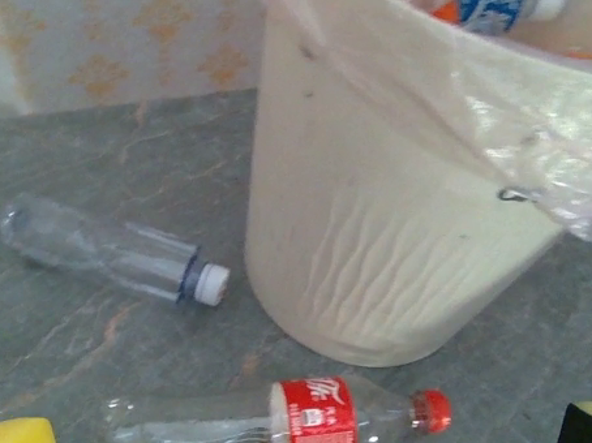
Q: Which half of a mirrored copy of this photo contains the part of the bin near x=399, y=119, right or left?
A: left
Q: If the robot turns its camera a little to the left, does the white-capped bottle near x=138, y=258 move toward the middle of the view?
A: yes
